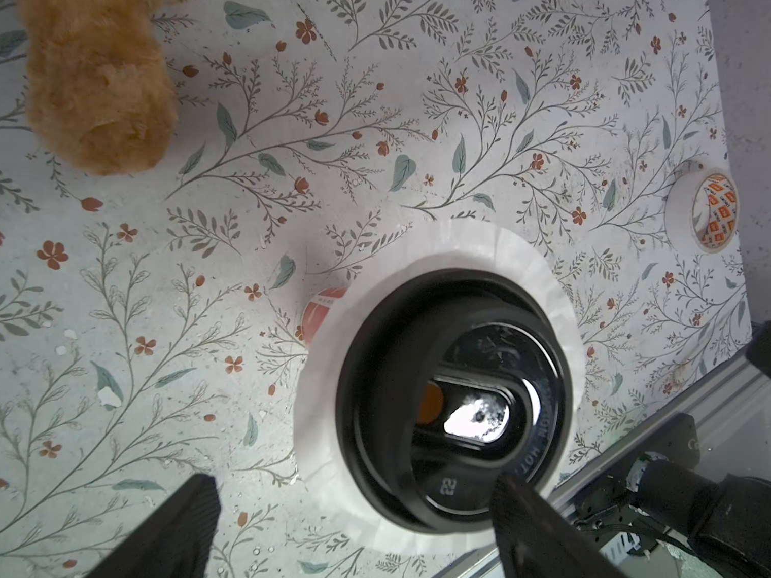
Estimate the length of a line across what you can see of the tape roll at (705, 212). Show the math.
True size ≈ 9.4 cm
Edges: (701, 164), (701, 250)
Size in pixels = 250 − 164 = 86 px
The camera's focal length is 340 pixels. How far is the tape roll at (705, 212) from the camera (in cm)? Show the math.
Depth = focal length × true size ÷ size in pixels = 340 × 9.4 ÷ 86 = 37.2 cm
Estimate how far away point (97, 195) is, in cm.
23.3
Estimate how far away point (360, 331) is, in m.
0.113
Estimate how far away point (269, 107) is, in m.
0.260
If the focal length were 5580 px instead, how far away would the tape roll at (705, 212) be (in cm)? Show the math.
Depth = focal length × true size ÷ size in pixels = 5580 × 9.4 ÷ 86 = 609.9 cm
